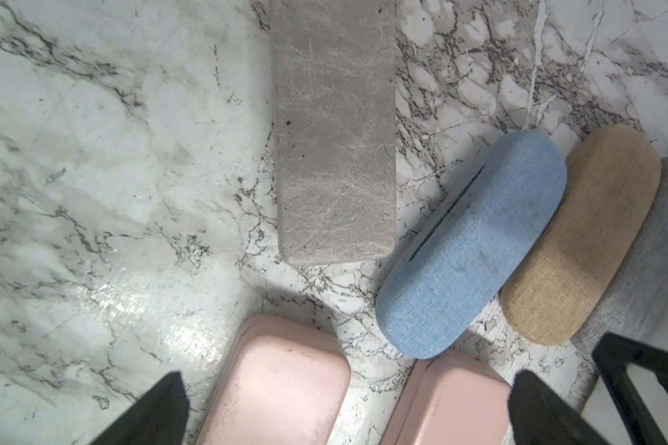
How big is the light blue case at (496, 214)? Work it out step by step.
Real size ≈ 15.4 cm
Edges: (392, 343), (553, 144)
Size in pixels = √((553 - 392)² + (343 - 144)²) = 256 px
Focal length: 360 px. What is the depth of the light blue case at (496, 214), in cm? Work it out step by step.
Distance from the camera = focal length × real size / size in pixels = 360 × 15.4 / 256 = 21.7 cm
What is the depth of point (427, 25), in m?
0.230
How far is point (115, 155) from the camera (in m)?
0.189
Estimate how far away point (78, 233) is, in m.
0.188
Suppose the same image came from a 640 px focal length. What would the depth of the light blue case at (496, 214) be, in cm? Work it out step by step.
Distance from the camera = focal length × real size / size in pixels = 640 × 15.4 / 256 = 38.5 cm
